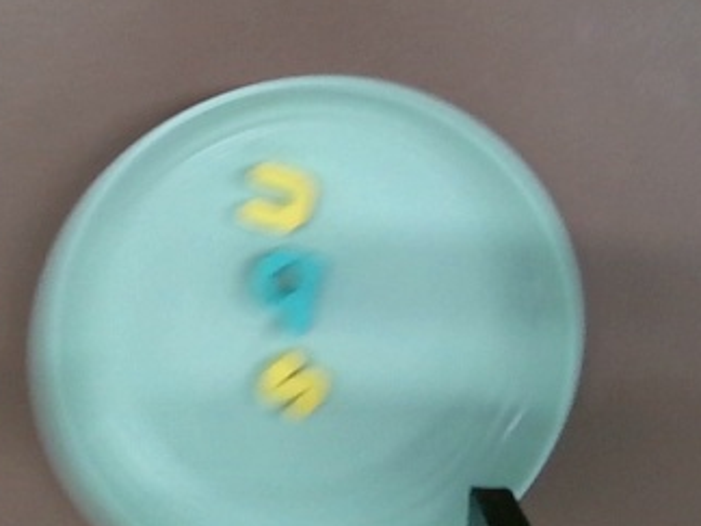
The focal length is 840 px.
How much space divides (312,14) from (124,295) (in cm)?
12.7

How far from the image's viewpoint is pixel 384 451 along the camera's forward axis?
0.346m

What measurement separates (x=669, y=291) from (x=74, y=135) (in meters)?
0.247

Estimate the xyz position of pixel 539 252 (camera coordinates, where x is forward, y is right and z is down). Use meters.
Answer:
(0.324, 0.071, -0.005)

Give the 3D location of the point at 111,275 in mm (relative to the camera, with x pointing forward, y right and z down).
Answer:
(304, -88, 5)

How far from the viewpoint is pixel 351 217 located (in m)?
0.322

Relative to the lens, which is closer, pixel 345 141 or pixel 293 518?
pixel 345 141

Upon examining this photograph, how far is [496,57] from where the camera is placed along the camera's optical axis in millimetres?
325

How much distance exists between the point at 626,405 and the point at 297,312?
5.77 inches

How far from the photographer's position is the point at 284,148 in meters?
0.310

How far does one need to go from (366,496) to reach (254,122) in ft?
0.515

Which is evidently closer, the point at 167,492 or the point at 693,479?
the point at 167,492

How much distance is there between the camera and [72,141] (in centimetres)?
30.5

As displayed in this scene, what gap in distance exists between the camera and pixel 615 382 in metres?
0.361

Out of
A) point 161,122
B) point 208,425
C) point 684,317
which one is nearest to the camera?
point 161,122

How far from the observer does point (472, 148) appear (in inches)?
12.18

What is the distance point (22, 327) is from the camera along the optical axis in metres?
0.316

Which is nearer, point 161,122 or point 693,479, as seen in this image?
point 161,122

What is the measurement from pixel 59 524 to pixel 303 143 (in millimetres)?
181

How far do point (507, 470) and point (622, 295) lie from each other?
85mm

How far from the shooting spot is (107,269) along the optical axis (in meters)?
0.301

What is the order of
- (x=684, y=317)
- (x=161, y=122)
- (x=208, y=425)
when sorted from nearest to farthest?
(x=161, y=122) < (x=208, y=425) < (x=684, y=317)

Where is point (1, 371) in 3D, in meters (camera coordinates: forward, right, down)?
(0.319, -0.136, 0.042)
